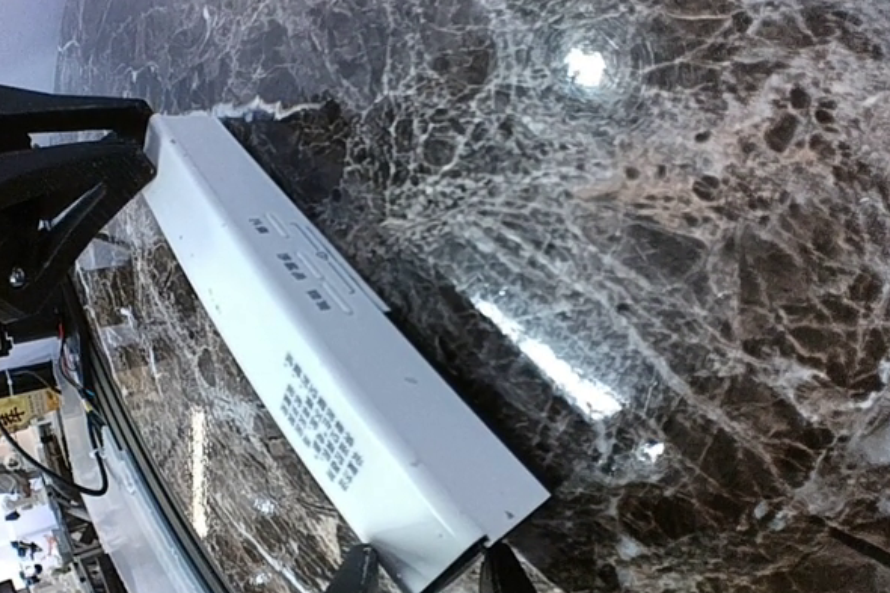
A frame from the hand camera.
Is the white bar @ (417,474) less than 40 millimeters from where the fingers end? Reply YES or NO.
YES
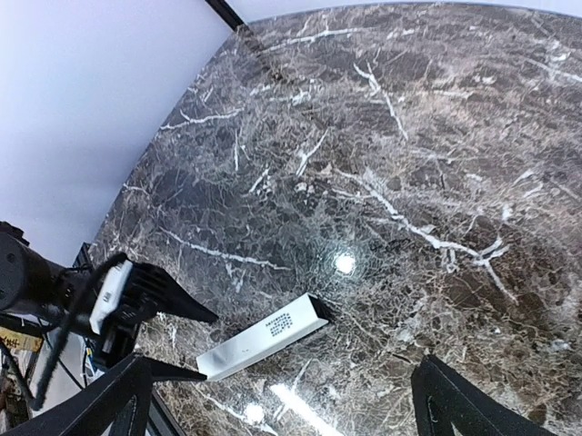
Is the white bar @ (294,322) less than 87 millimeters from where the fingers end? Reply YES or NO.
NO
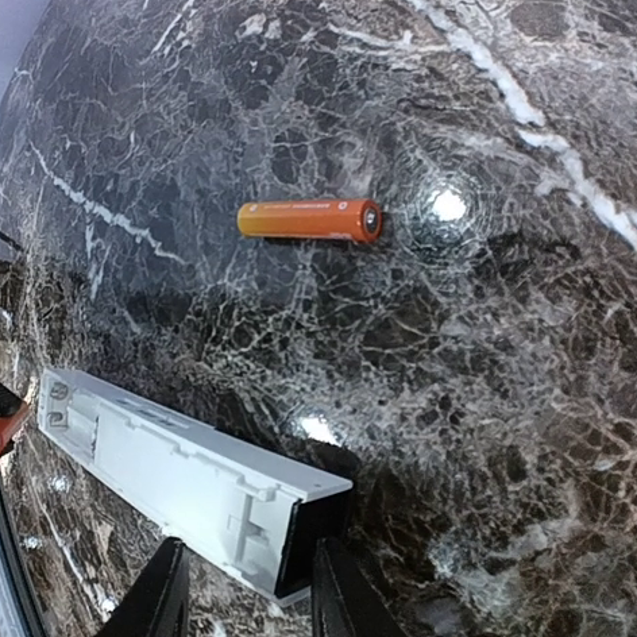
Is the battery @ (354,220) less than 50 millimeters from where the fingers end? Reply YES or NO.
NO
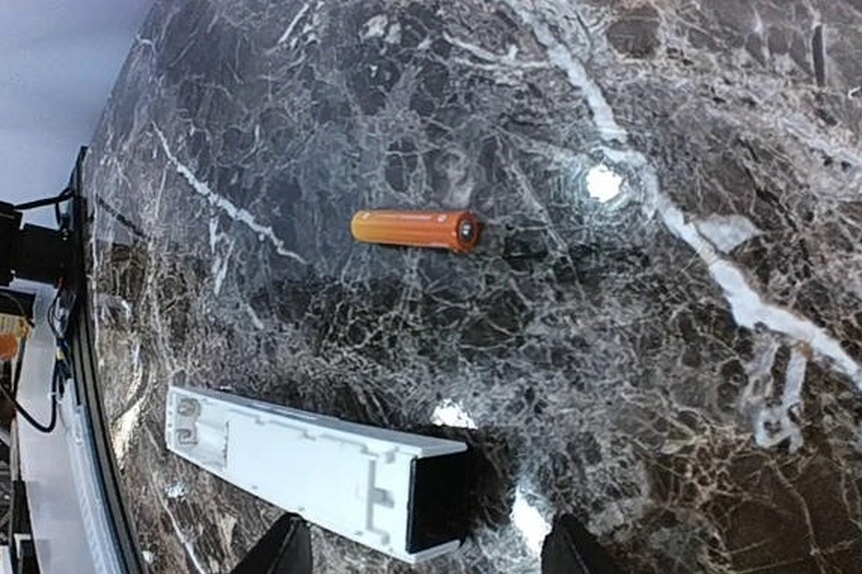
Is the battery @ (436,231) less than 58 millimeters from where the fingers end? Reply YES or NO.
NO
